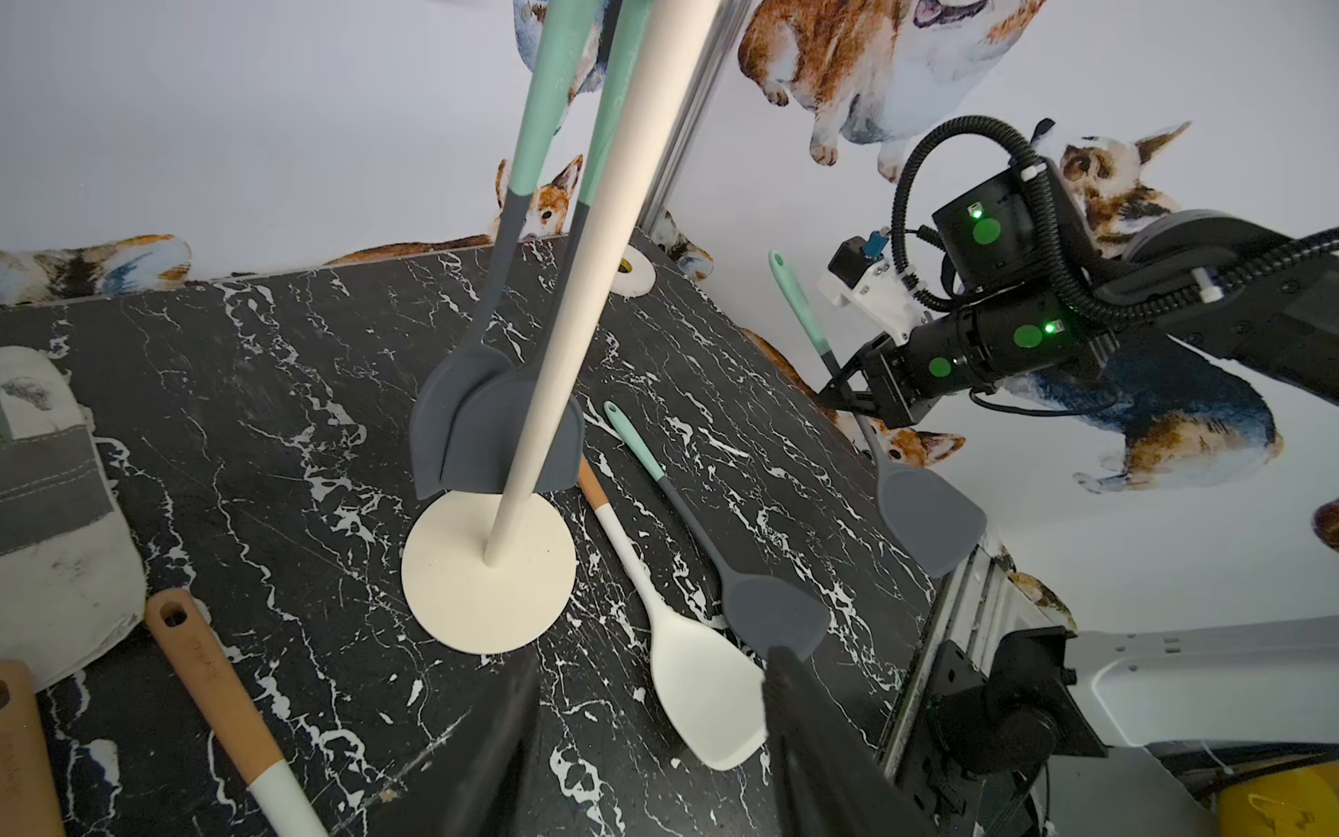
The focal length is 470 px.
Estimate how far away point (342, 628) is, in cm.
32.4
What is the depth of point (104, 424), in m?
0.335
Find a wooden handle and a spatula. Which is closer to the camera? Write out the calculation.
Wooden handle: pixel (183, 635), depth ≈ 27.5 cm
Spatula: pixel (774, 614), depth ≈ 45.1 cm
Depths: 27.5 < 45.1
Closer: wooden handle
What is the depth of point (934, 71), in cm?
56.0
